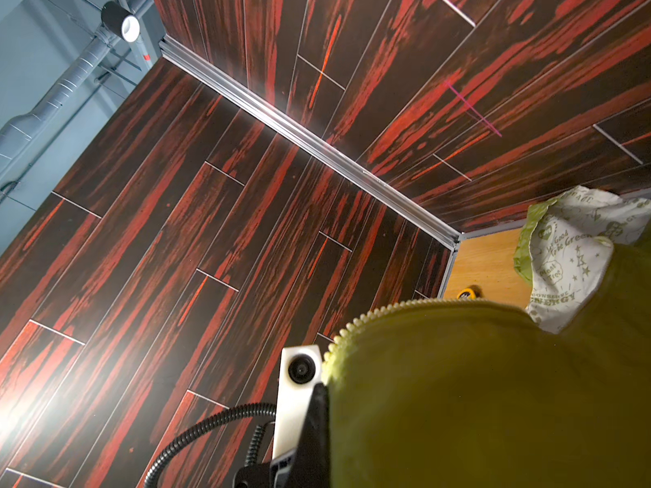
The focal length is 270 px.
Q1. What's the range from the camera to the point at (558, 148)? Give it in inches. Digits only.
A1. 17.6

Q2. I need to know: is the point at (74, 330) over 50 in from the camera? (yes/no)
A2. no

Q3. Now find how far the point at (558, 148) is from the point at (74, 330). Give it in inches. Digits only.
A3. 38.3

Q4. how far apart the point at (361, 173) and the point at (20, 419)
Give it in inches. Digits only.
A4. 35.3

Q5. the point at (20, 419) or the point at (618, 242) nearer to camera
A5. point at (618, 242)

Q6. Using depth, how far is the point at (448, 238) from the point at (223, 392)? Give it in inches. Digits only.
A6. 29.1

Q7. Out of the point at (361, 173) and the point at (223, 392), which one is the farther away?
A7. point at (361, 173)

